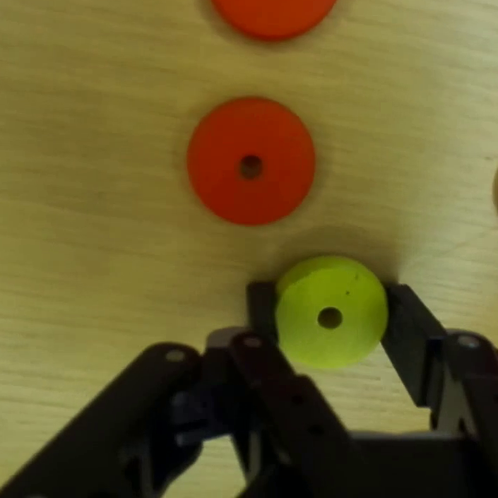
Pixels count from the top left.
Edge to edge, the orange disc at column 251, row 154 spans 4 centimetres.
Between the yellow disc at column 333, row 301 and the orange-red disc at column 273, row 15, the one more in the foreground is the orange-red disc.
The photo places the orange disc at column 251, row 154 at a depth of 15 centimetres.
